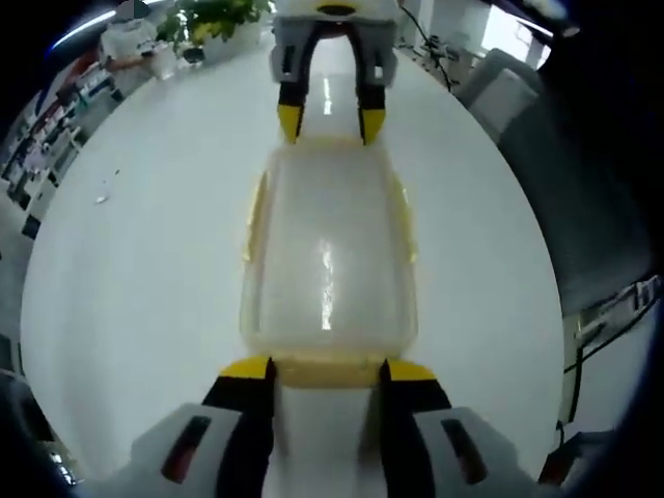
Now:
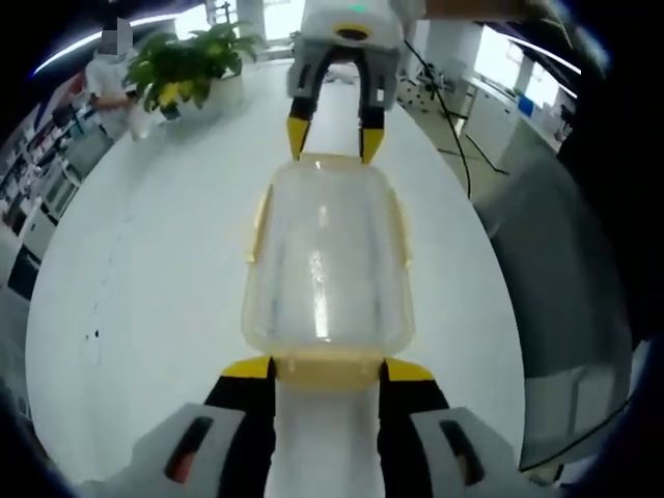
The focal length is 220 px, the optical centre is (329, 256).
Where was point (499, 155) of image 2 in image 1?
[501, 119]
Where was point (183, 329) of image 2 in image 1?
[209, 129]
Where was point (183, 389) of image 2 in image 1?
[194, 162]
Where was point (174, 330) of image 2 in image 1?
[201, 132]
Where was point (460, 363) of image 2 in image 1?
[447, 146]
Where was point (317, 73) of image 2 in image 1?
moved
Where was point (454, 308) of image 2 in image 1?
[434, 120]
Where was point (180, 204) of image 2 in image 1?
[213, 87]
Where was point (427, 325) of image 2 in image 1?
[411, 120]
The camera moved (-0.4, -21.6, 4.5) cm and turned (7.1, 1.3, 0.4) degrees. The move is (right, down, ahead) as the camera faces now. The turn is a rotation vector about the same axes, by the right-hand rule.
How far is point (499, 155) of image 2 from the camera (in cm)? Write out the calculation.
Match in image 1: (501, 119)
Lens distortion: too large to triangulate
Depth ≈ 165.3 cm
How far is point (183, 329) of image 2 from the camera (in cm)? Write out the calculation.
Match in image 1: (209, 129)
Lens distortion: too large to triangulate
Depth ≈ 19.1 cm
